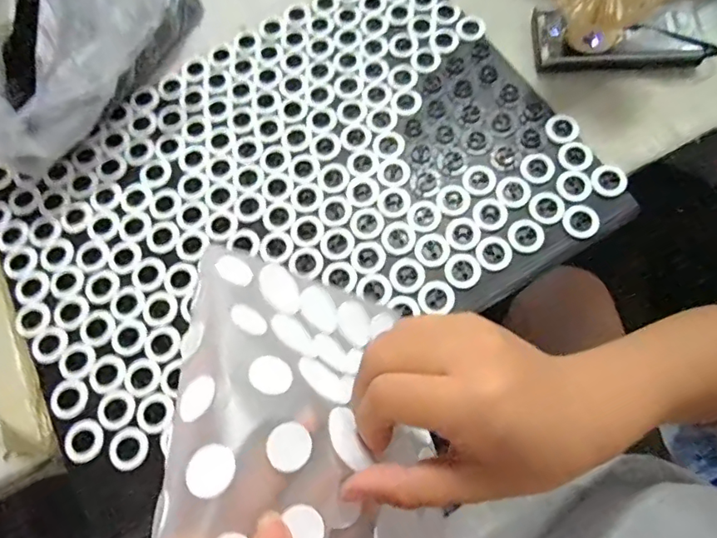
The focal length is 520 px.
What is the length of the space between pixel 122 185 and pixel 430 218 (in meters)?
0.278

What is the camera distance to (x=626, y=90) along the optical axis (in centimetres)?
47.1

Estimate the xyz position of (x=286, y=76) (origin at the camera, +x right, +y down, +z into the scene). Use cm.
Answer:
(-6.8, -18.6, 50.7)

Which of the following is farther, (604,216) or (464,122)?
(464,122)

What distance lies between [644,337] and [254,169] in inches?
13.30

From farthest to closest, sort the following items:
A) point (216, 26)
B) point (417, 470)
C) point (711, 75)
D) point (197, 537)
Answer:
point (216, 26), point (711, 75), point (417, 470), point (197, 537)

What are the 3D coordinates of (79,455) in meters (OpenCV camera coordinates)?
(-0.205, 0.138, 0.389)

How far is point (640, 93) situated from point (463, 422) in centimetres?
42.2

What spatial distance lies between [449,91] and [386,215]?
0.455ft

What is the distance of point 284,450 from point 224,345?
0.168 feet

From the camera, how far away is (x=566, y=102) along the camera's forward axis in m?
0.464

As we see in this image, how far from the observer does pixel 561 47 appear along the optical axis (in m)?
0.471

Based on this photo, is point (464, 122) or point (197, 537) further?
point (464, 122)

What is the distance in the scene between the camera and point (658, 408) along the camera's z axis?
0.795 ft

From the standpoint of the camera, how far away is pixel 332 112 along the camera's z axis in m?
0.484

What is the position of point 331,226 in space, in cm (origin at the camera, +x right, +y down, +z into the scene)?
(-2.2, -3.5, 43.7)

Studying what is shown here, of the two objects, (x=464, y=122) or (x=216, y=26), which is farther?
(x=216, y=26)

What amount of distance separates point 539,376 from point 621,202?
256mm

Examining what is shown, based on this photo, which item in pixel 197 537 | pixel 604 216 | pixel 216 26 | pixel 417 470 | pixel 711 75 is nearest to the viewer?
pixel 197 537

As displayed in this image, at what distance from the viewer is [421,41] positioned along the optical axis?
504 millimetres

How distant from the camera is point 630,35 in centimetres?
46.0

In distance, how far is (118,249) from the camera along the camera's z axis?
1.481 ft

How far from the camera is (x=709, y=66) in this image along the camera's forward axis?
45.8 centimetres
